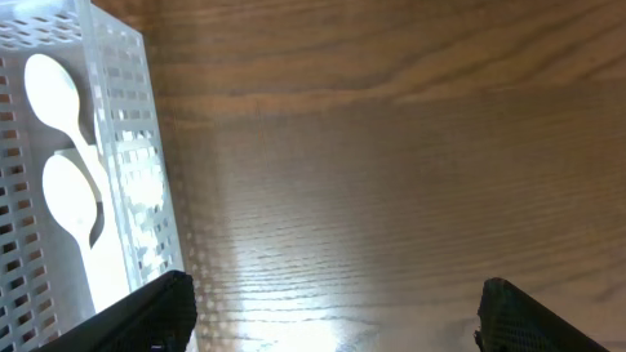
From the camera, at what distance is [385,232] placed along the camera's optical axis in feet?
1.10

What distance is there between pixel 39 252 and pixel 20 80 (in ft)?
0.44

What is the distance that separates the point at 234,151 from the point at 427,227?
16.4 centimetres

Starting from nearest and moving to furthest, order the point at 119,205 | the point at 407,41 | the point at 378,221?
1. the point at 119,205
2. the point at 407,41
3. the point at 378,221

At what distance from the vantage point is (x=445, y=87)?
31.4 cm

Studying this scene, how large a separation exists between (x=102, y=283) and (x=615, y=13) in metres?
0.45

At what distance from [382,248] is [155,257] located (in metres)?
0.17

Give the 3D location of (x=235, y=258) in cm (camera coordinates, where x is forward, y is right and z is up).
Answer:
(34.4, -6.1, -6.6)

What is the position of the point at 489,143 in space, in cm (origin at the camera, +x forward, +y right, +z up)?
(31.8, 13.8, 2.5)

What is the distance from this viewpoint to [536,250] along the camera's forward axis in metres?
0.33

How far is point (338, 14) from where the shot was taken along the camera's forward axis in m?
0.31

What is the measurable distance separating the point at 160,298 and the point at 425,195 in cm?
26.8

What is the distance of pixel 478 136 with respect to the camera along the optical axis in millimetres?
318

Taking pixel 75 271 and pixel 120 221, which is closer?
pixel 120 221

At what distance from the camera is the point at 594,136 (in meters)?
0.31

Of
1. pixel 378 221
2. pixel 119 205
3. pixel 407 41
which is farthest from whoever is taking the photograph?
pixel 378 221

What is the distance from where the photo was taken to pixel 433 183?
1.069ft

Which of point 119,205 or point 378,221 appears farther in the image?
point 378,221

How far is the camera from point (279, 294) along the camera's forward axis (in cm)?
34.7

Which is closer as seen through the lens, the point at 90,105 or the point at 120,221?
the point at 120,221

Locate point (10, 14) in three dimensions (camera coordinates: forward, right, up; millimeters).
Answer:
(252, -180, 96)

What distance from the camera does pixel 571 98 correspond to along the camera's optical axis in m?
0.31

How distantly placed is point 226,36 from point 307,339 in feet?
0.82
